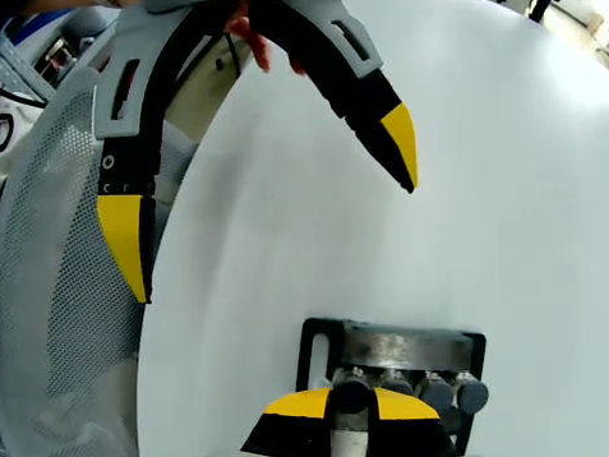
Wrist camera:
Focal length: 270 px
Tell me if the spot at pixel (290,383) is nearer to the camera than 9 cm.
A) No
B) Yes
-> A
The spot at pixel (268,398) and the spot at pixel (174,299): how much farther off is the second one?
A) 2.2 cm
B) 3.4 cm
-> B
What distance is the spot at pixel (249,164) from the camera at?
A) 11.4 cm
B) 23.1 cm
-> B
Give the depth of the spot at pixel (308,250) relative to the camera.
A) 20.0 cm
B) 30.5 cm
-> A
